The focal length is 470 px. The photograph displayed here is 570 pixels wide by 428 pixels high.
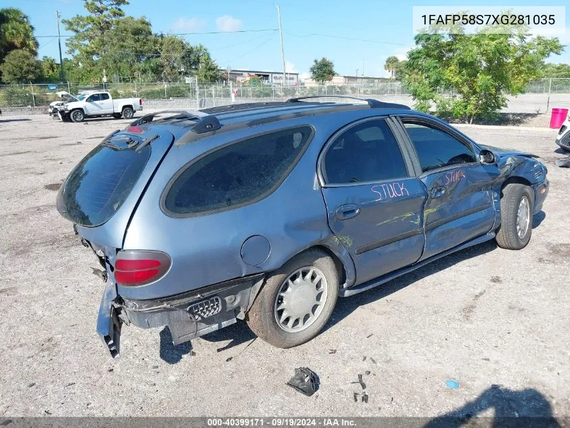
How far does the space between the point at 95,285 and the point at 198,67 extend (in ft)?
218

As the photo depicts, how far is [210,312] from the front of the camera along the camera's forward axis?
118 inches

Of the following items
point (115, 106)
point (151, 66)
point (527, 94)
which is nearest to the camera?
point (115, 106)

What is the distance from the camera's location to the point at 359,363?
3.23m

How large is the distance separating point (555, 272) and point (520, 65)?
16286 mm

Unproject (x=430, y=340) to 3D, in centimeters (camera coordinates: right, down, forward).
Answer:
(107, 94, 347)

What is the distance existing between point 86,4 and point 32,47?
18.6m

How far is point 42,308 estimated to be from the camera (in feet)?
13.7

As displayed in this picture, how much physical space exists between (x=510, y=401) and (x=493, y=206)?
2.36m

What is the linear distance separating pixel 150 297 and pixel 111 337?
392mm

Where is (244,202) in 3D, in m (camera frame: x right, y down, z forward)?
(-0.26, -0.07, 3.00)

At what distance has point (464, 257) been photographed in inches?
198

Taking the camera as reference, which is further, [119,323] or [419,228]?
[419,228]

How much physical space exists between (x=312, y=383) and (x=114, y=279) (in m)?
1.40

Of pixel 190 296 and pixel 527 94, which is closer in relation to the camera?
pixel 190 296

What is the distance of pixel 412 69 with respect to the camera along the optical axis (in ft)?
65.5

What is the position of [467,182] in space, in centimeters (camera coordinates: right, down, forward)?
(170, -30, 436)

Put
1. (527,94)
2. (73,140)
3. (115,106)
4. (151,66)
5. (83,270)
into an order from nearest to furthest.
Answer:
(83,270) < (73,140) < (115,106) < (527,94) < (151,66)

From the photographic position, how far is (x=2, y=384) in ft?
10.3

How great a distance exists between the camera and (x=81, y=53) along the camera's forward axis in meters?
62.9

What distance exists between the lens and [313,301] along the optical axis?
3441mm

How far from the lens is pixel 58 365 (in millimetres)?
3330

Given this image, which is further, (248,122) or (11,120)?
(11,120)
